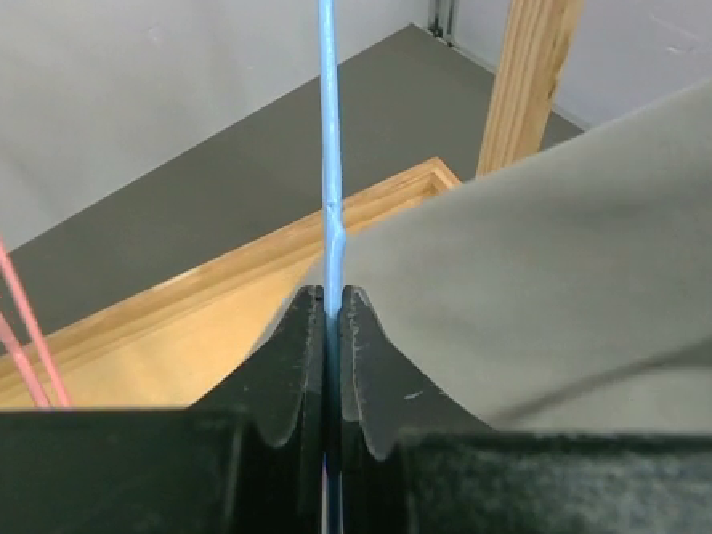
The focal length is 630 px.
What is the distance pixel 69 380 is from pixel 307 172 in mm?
344

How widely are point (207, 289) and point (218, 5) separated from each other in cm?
31.2

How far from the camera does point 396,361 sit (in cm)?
10.2

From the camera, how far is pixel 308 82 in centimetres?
83.9

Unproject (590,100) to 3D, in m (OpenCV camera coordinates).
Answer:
(0.303, -0.215, 0.804)

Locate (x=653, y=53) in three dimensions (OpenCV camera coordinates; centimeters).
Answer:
(33.5, -24.0, 70.0)

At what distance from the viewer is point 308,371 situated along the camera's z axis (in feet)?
0.312

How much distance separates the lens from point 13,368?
1.865 ft

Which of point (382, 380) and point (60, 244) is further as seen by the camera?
point (60, 244)

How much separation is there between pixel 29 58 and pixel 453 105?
49.6cm

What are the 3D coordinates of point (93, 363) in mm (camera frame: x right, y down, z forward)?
(-256, 94, 607)

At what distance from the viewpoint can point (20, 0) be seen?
0.524 meters

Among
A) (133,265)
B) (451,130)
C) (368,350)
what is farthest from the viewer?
(451,130)

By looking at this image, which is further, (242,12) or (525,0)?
(242,12)

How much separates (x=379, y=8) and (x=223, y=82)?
25.2 centimetres

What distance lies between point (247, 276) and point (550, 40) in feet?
1.237

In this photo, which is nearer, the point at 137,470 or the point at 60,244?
the point at 137,470

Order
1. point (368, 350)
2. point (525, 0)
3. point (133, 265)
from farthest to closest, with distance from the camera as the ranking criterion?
point (133, 265) → point (525, 0) → point (368, 350)

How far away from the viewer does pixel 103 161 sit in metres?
0.698

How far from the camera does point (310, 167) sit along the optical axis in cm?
75.0

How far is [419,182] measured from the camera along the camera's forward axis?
27.09 inches

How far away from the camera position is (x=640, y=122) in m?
0.198

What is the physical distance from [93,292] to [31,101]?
205mm
